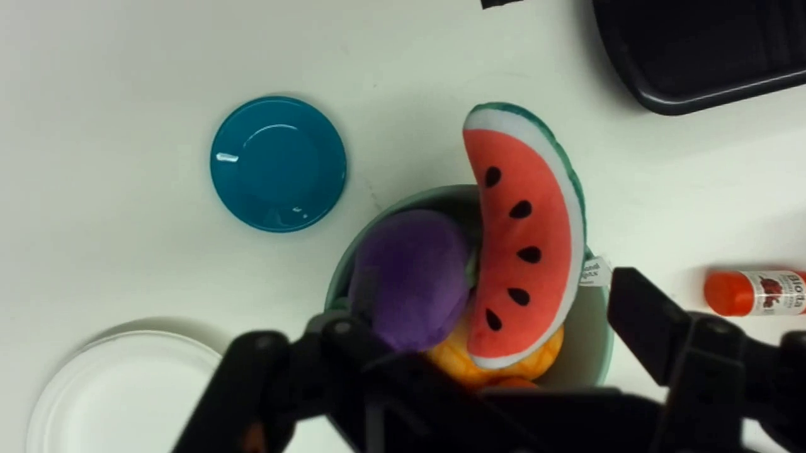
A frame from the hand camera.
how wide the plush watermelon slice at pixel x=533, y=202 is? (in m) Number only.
0.046
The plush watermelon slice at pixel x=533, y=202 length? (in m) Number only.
0.115
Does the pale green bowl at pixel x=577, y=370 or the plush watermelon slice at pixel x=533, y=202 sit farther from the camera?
pale green bowl
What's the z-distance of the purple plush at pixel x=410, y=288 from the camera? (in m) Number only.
0.227
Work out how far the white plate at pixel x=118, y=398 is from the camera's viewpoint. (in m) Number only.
0.350
